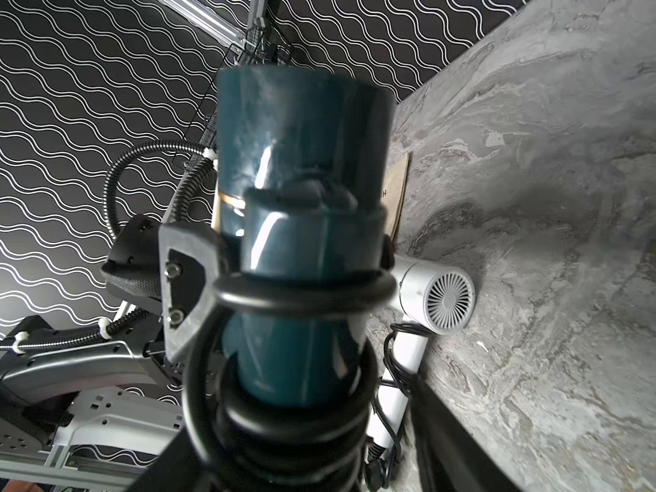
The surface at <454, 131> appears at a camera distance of 446 millimeters.
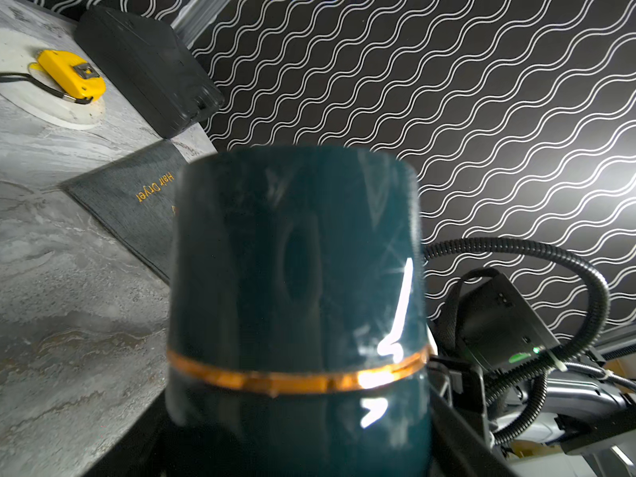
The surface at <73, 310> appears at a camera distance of 228 millimeters.
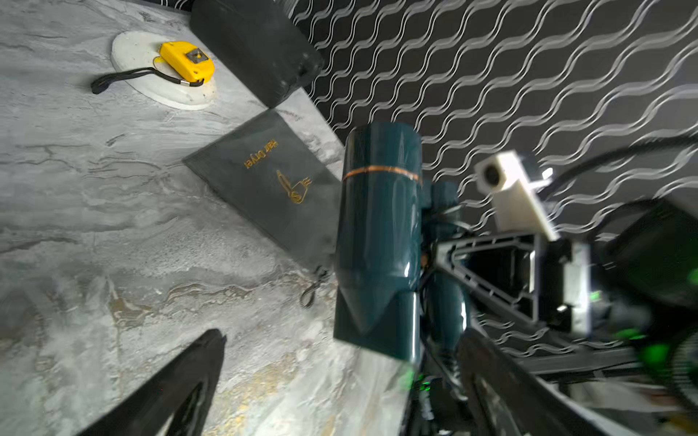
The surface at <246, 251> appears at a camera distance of 312 millimeters.
